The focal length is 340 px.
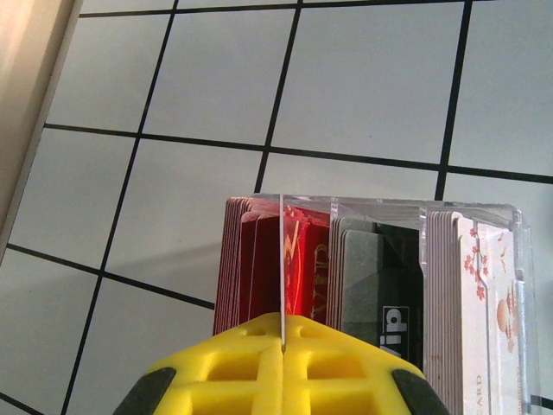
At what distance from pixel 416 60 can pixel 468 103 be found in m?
0.038

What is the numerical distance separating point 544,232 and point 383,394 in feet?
0.491

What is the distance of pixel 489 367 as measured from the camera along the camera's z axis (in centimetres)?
12.3

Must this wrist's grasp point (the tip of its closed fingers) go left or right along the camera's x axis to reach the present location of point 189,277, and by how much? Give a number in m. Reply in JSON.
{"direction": "left", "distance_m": 0.054}

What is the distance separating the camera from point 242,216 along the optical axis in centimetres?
12.2

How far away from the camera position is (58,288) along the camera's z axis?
0.793 ft

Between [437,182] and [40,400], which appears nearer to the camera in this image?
[437,182]

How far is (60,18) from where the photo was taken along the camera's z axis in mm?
303

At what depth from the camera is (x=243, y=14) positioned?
0.775ft

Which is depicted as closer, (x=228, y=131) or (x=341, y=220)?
(x=341, y=220)

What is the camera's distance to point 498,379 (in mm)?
126

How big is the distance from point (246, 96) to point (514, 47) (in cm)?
15.1

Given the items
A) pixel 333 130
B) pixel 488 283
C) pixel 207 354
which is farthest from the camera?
pixel 333 130

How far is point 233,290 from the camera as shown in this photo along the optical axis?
4.69 inches

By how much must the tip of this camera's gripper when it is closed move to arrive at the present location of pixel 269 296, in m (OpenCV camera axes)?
(-0.003, -0.005, 0.019)

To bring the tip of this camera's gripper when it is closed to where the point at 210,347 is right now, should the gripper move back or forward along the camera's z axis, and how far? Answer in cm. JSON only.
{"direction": "back", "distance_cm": 2.0}

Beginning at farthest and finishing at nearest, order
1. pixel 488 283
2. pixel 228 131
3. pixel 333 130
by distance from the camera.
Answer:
pixel 228 131 > pixel 333 130 > pixel 488 283

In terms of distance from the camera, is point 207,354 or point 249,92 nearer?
point 207,354

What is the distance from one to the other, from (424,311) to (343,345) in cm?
6.5

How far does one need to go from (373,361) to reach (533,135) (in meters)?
0.162

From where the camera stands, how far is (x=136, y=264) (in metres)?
0.225

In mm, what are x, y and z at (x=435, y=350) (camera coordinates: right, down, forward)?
(56, 49, 119)

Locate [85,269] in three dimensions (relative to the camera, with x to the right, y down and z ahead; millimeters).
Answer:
(-133, 42, 237)

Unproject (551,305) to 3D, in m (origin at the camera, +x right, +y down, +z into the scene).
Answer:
(0.125, 0.043, 0.153)

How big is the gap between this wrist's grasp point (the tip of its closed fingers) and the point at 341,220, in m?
0.054

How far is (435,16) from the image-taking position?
194 millimetres

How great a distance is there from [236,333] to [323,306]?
5.7 cm
